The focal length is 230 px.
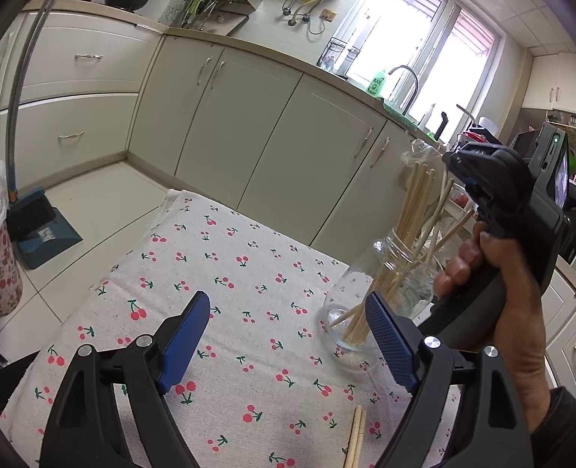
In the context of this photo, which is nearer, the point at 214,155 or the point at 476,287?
the point at 476,287

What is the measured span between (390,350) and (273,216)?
970mm

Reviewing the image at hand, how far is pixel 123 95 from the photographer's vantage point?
0.74 metres

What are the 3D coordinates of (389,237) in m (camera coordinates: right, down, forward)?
(0.089, 0.003, 0.188)

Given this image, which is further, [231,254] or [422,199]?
[231,254]

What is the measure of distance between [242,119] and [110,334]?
0.93 metres

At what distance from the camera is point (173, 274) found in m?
0.18

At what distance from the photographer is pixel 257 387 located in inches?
5.50

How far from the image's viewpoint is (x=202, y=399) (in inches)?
4.46

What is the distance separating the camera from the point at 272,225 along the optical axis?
1.06m

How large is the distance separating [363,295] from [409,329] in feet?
0.41

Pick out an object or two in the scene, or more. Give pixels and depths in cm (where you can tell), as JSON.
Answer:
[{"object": "pale chopstick", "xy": [439, 210]}, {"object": "cherry-print cloth", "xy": [232, 273], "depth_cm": 22.5}, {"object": "glass jar", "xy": [382, 289]}]

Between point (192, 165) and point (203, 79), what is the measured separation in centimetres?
41.3

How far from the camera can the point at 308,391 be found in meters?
0.15

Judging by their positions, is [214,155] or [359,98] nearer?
[359,98]

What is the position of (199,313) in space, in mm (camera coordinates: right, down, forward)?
(-42, 37, 99)

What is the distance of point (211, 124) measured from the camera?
2.914 ft

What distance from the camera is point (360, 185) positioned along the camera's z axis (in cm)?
89.1
